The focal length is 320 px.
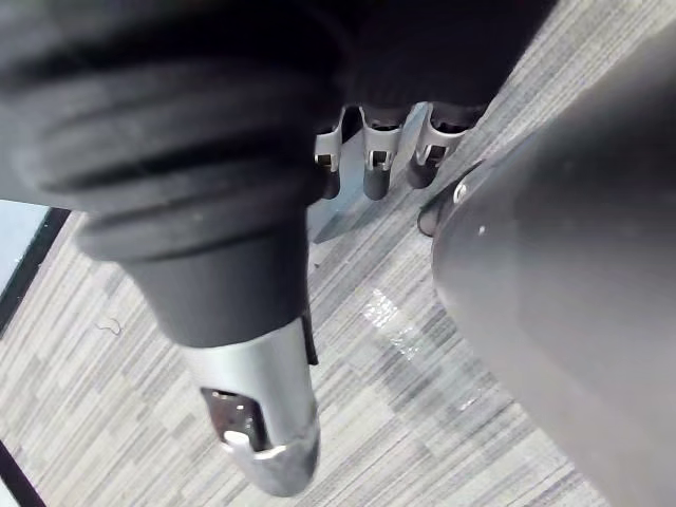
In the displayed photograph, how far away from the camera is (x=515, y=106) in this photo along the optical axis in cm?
51.8

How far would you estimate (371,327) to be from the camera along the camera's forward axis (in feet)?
2.002

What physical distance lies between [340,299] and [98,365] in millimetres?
683

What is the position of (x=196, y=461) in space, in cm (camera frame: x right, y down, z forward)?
(-30.5, 46.0, 75.4)

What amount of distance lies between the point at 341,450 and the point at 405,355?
0.239m

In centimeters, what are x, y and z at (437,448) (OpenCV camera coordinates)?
(20.1, 33.3, 58.3)

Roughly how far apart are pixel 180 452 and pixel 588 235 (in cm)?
91.8

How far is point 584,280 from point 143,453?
39.58 inches

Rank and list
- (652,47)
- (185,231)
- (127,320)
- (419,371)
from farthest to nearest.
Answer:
(127,320), (419,371), (652,47), (185,231)

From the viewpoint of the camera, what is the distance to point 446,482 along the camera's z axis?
1.908ft

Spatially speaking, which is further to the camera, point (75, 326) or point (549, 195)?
point (75, 326)

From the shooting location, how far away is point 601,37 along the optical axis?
1.564 ft

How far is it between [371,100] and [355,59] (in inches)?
0.83

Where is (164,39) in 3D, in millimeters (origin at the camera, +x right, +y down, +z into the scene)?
(-20, -28, 40)

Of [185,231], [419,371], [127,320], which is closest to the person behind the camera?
[185,231]

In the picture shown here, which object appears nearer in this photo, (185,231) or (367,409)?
(185,231)

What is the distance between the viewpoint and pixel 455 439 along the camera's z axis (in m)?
0.572

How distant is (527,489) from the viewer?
539mm

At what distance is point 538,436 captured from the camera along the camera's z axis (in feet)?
1.745

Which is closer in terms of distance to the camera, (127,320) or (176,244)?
(176,244)

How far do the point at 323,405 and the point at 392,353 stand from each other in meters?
0.182

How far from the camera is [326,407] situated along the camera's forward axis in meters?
0.648

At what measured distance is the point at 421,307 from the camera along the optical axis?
1.901ft
